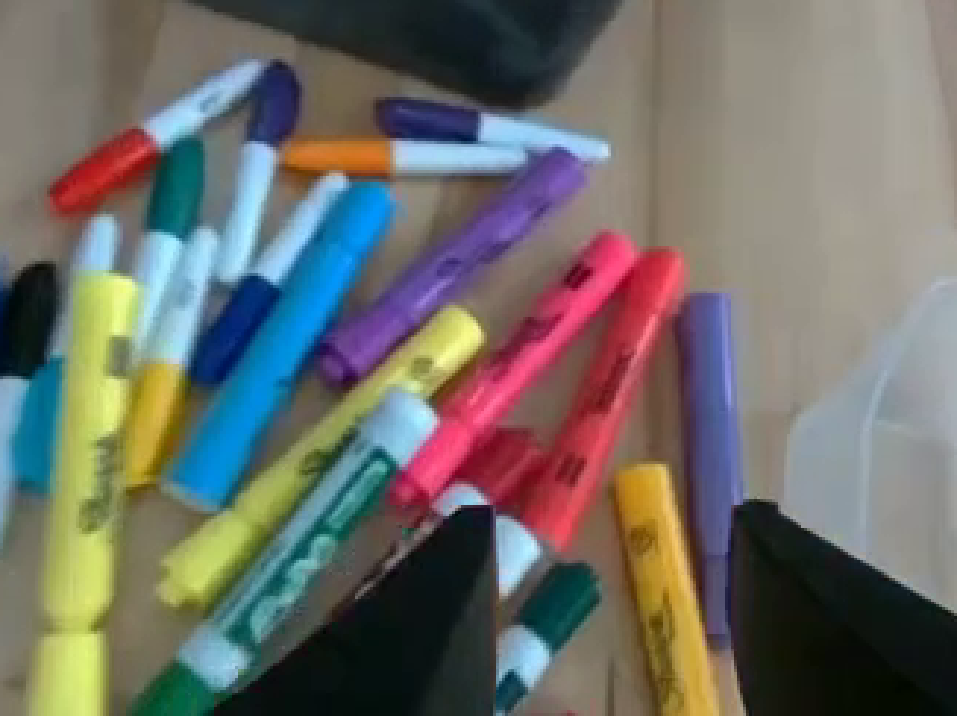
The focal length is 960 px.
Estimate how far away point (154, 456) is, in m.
0.268
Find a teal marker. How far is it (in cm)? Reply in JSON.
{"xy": [221, 649], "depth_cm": 24.6}
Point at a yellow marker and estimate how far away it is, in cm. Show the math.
Location: (206, 559)
Opposite edges: (167, 600), (467, 315)
Span in the image = √((467 − 167)² + (600 − 315)²) = 414 px
True span ≈ 12.0 cm
Depth = focal length × true span / span in the image = 960 × 12.0 / 414 = 27.8 cm
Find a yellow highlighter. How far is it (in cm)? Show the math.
Location: (95, 385)
Opposite edges: (51, 509), (121, 515)
Span in the image = √((121 − 51)² + (515 − 509)²) = 70 px
True span ≈ 1.7 cm
Depth = focal length × true span / span in the image = 960 × 1.7 / 70 = 23.3 cm
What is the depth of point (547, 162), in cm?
34.3
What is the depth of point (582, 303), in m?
0.321
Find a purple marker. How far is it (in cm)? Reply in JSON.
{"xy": [547, 183], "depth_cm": 34.0}
